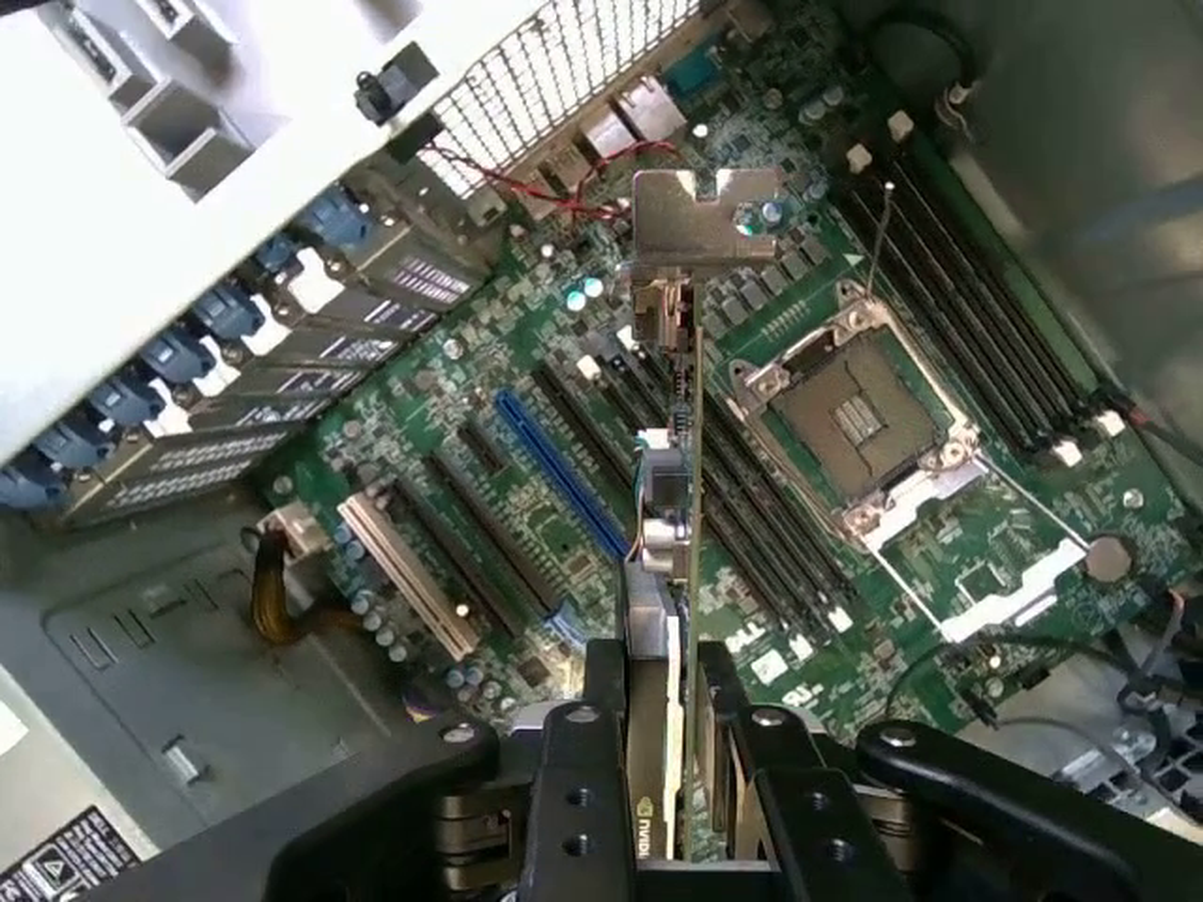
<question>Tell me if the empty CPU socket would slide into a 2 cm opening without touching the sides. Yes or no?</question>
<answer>No.</answer>
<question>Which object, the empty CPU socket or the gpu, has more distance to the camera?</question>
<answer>The empty CPU socket.</answer>
